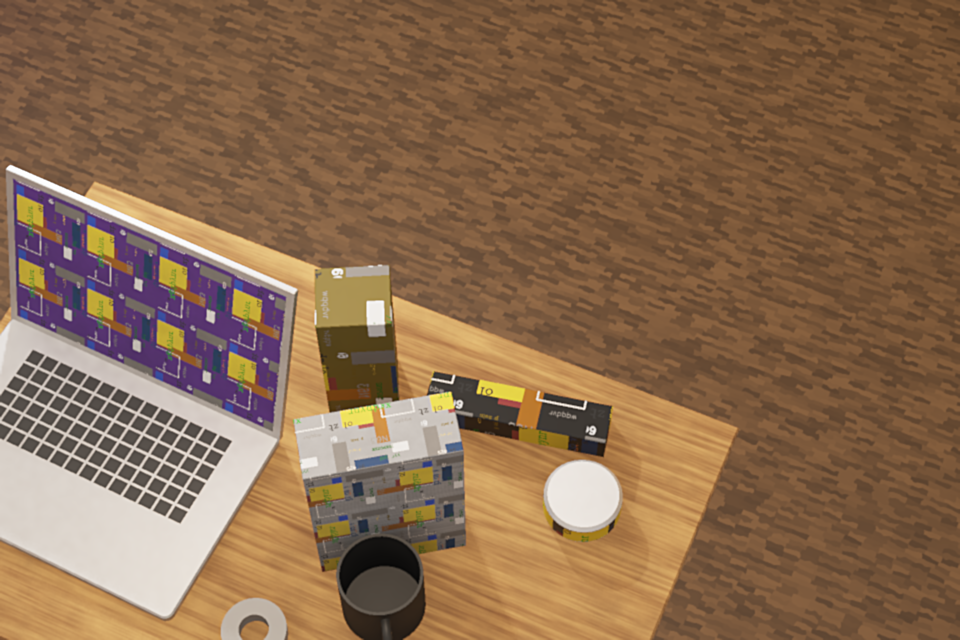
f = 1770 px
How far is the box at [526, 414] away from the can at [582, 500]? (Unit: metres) 0.12
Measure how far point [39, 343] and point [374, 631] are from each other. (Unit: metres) 0.53
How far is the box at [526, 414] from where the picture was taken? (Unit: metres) 1.95
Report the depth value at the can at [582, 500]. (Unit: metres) 1.90
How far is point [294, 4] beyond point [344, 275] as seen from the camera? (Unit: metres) 1.62
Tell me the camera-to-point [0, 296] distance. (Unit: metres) 3.13
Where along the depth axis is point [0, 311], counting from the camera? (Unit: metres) 3.12
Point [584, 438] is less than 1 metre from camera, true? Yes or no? No.
